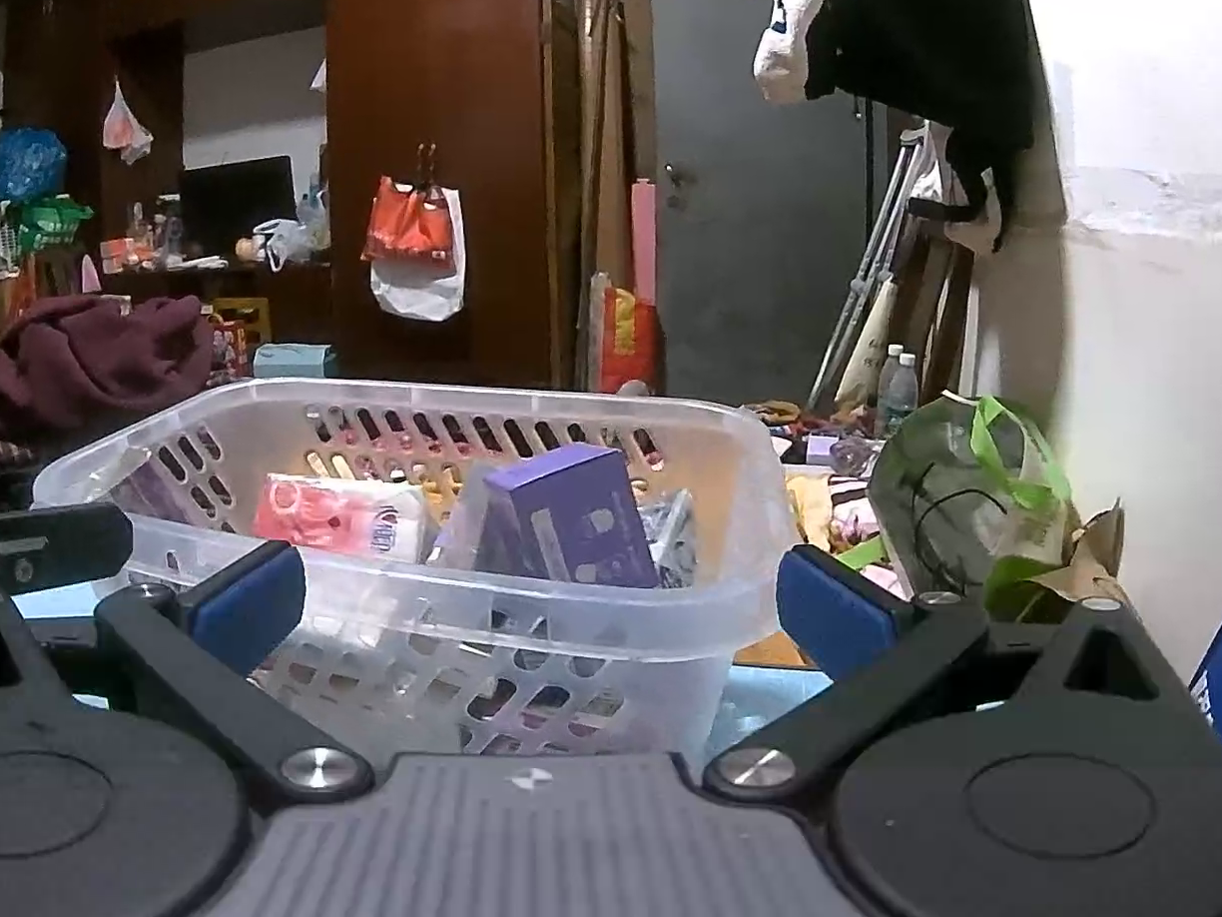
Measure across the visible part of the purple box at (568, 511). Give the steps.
Physical size ≈ 4.8 cm
Opposite edges: (487, 505), (640, 518)
Size in pixels = √((640 − 487)² + (518 − 505)²) = 154 px
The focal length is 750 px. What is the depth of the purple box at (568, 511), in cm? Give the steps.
Distance from the camera = focal length × physical size / size in pixels = 750 × 4.8 / 154 = 23.4 cm
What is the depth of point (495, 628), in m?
0.19
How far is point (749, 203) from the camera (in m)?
2.50
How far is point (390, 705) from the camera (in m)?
0.23
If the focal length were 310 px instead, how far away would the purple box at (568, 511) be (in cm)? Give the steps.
Distance from the camera = focal length × physical size / size in pixels = 310 × 4.8 / 154 = 9.7 cm
